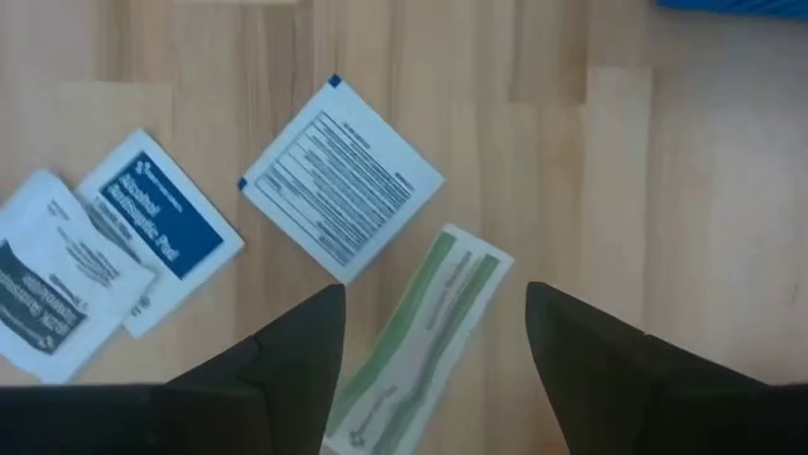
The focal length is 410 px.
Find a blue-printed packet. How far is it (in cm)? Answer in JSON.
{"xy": [159, 216], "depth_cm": 13.5}
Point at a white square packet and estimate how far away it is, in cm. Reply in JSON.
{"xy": [341, 190], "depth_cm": 13.6}
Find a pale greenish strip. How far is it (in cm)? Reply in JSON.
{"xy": [423, 340], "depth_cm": 14.0}
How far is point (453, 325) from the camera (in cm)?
14.0
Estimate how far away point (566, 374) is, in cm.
8.5
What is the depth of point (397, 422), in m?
0.14
